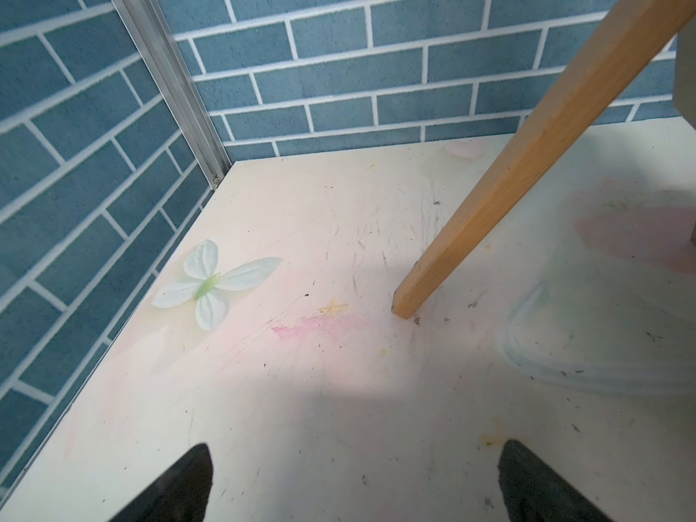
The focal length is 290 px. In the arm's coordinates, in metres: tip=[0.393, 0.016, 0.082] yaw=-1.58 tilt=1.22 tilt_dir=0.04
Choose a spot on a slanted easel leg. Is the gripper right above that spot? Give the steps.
Slanted easel leg: at (511, 167)
Spot straight below the gripper: (373, 490)
Offset right in the picture ≈ 0.069 m
Offset up in the picture ≈ 0.084 m
Picture right, in the arm's axes = (cos(yaw), sin(yaw)) = (cos(-1.58), sin(-1.58)) = (-0.009, -1.000)
Picture up, in the arm's axes = (-sin(yaw), cos(yaw)) = (1.000, -0.009)
Move = offset right × picture right + offset up × picture up = 0.069 × (-0.009, -1.000) + 0.084 × (1.000, -0.009) = (0.083, -0.070) m
Goal = tip + move = (0.393, 0.016) + (0.083, -0.070) = (0.476, -0.054) m
Length of the move = √(0.083² + (-0.070)²) = 0.109 m
Lined up (within 0.02 m)? 0.109 ≥ 0.02, so no
